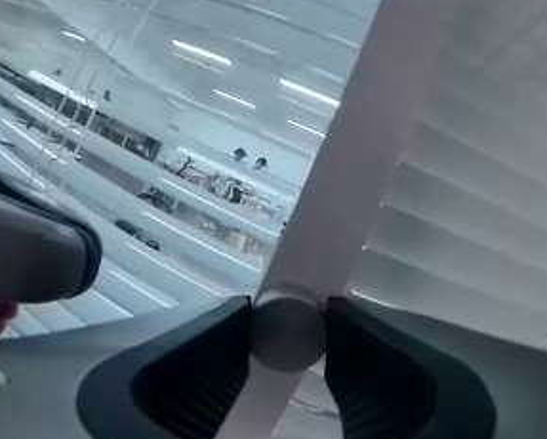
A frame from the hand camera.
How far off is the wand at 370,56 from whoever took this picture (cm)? 10.4
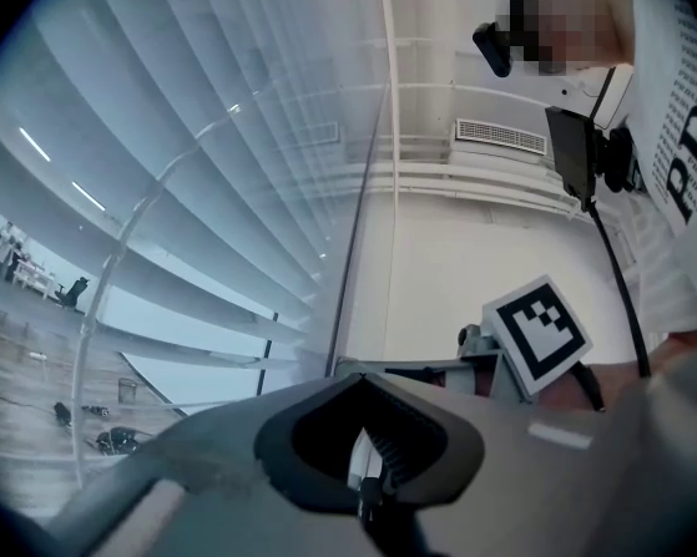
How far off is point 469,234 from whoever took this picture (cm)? 166.7
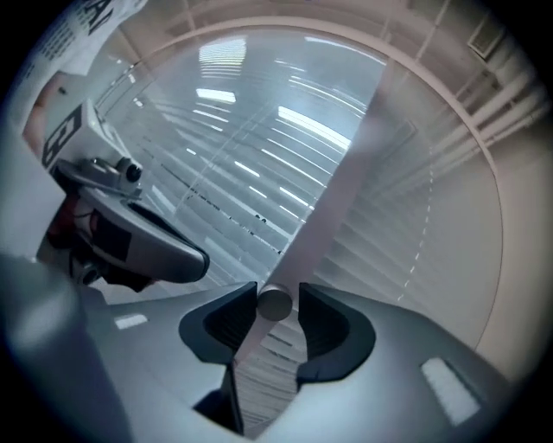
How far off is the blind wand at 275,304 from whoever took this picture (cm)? 9.9
